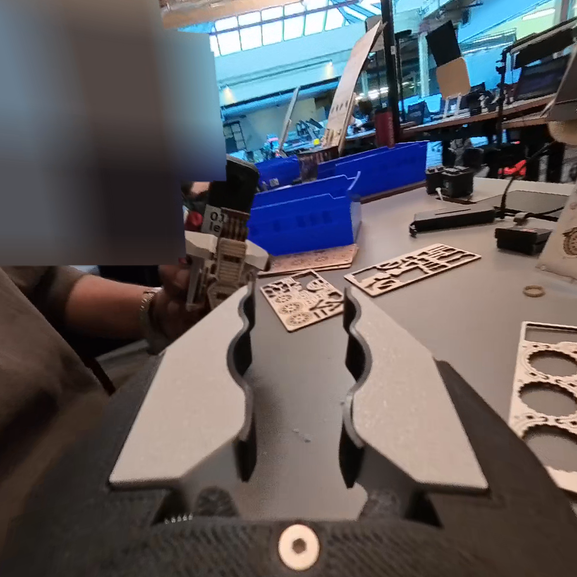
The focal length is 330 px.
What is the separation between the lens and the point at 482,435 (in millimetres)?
67

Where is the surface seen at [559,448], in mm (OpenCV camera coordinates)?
(161, 95, 183)

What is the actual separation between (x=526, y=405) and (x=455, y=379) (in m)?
0.189

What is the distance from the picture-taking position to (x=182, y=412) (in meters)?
0.075

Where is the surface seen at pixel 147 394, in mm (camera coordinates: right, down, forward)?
(-34, 26, 80)

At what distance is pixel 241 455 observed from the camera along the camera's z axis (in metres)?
0.069

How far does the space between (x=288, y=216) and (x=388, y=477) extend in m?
0.571

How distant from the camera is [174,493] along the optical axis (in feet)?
0.195

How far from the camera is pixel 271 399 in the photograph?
0.289m

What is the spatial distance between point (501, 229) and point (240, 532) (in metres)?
0.507

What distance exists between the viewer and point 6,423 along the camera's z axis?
214 mm

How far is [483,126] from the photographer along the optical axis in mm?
2359

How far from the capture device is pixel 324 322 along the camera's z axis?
15.45 inches

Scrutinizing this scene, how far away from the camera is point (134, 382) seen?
3.31 inches

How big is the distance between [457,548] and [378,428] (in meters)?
0.026

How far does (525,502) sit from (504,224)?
0.592 metres

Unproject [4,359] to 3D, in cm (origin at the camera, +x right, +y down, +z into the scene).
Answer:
(-20.4, 5.3, 24.5)

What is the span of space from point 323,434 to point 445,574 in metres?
0.208
